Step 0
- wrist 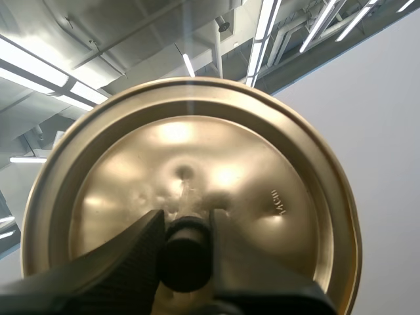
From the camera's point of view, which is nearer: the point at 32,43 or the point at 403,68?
point at 403,68
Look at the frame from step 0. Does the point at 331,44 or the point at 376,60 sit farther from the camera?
point at 331,44
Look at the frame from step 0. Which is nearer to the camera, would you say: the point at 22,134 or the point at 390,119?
point at 390,119
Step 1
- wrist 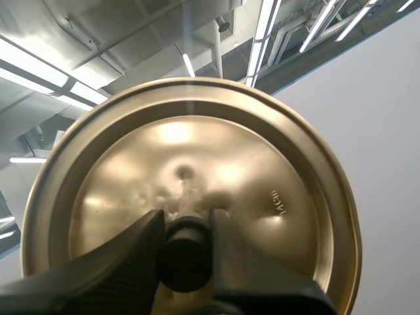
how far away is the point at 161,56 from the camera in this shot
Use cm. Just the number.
282
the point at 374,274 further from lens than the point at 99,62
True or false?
False.
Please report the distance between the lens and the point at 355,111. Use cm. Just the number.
46
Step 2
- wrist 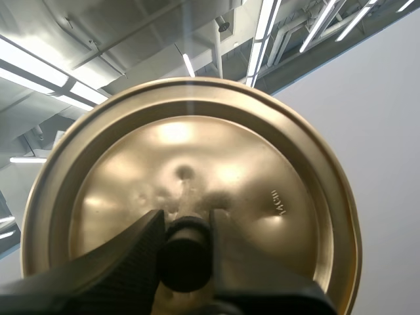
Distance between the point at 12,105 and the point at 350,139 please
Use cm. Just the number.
296
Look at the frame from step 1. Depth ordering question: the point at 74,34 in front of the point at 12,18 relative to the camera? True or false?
False.
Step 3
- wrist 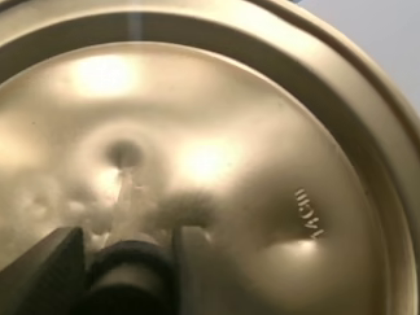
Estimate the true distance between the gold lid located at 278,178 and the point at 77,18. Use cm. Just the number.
7
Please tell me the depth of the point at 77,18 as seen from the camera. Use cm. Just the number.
13
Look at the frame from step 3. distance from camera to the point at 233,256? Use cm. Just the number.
14
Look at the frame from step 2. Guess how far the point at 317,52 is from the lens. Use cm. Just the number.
382
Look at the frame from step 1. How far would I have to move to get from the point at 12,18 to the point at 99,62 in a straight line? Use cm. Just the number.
70
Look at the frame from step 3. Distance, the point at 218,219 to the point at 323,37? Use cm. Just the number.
6
